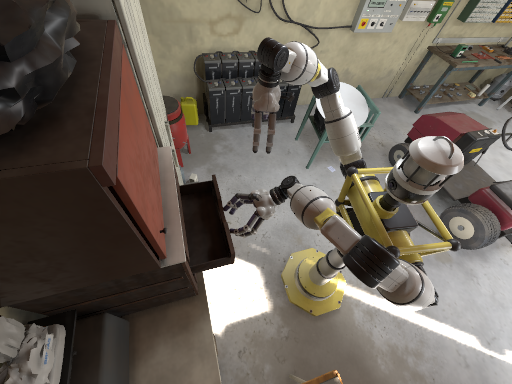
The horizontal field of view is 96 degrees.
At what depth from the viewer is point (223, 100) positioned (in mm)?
2840

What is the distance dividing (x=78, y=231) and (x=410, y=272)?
0.911 meters

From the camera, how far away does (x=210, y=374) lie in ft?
3.262

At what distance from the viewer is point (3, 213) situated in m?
0.356

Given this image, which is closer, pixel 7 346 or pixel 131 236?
pixel 131 236

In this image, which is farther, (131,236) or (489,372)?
(489,372)

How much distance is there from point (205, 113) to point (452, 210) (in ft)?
10.569

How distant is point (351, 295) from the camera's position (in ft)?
6.920

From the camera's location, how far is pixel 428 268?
2.345 m

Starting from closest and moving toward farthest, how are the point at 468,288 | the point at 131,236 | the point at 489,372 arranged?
the point at 131,236
the point at 489,372
the point at 468,288

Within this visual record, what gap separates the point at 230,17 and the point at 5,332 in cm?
299.5

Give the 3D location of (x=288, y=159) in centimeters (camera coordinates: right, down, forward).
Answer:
(42.6, -42.6, 302.8)

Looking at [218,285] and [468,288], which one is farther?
[468,288]

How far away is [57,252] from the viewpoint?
483 mm

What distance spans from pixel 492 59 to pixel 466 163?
2.123 meters

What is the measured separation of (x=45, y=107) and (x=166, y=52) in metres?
2.720

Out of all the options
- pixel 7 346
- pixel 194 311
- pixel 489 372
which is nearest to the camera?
pixel 7 346

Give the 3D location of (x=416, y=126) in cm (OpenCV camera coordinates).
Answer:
(202.7, -82.7, 291.7)

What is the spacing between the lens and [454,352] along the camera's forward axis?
1.931 m

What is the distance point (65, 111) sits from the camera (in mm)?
394

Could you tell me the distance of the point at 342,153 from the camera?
1.293 meters

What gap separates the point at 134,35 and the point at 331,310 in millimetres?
2212

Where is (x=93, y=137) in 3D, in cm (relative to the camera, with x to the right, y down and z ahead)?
(-25.8, -8.6, 36.7)
